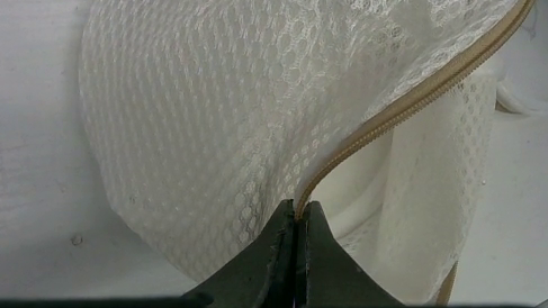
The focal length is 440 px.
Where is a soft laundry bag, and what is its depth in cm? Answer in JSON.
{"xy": [303, 7], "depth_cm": 15.0}
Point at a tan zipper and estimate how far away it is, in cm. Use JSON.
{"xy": [473, 57], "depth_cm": 13.1}
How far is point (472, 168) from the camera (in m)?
0.183
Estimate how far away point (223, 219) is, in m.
0.148
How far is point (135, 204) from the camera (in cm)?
15.8
